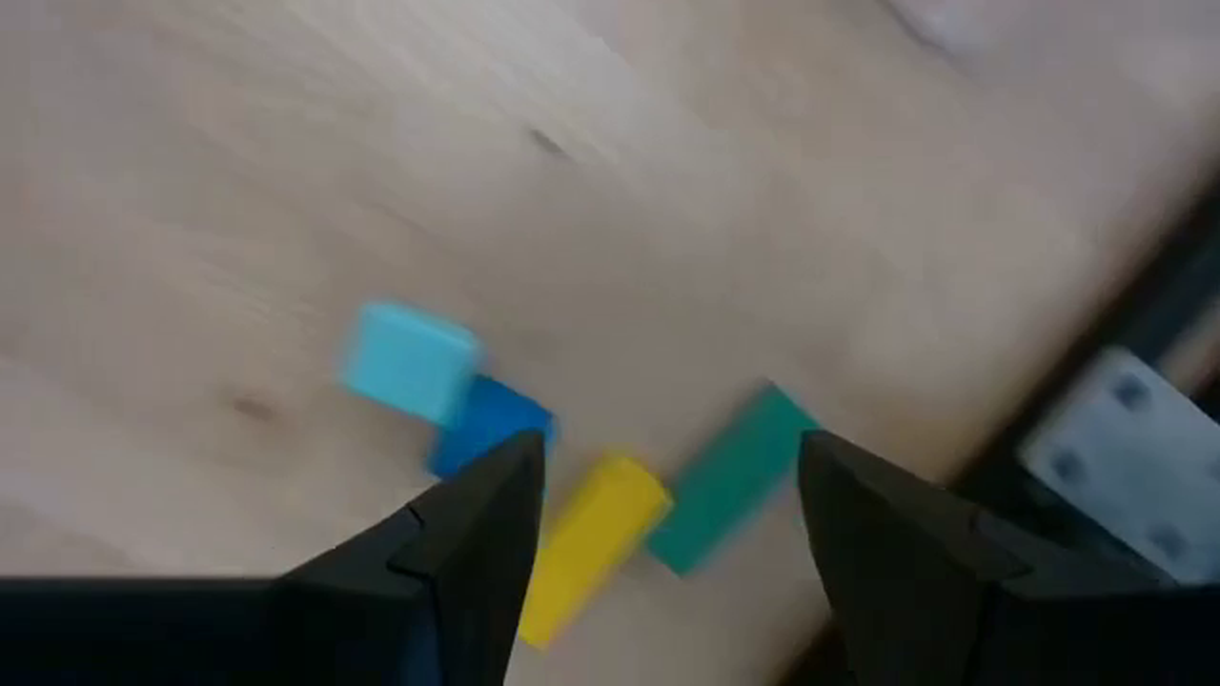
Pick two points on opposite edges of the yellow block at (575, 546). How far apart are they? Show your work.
Physical size ≈ 2.8 cm
Edge pixels: (552, 526), (610, 575)
Size in pixels = sqrt((610 - 552)^2 + (575 - 526)^2) = 76 px
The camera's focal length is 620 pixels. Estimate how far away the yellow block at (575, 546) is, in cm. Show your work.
Distance from the camera = focal length * physical size / size in pixels = 620 * 2.8 / 76 = 22.8 cm
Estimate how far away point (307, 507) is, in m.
0.217
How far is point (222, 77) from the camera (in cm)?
18.0
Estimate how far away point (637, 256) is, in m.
0.205
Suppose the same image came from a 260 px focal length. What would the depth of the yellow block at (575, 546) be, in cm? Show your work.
Distance from the camera = focal length * physical size / size in pixels = 260 * 2.8 / 76 = 9.6 cm
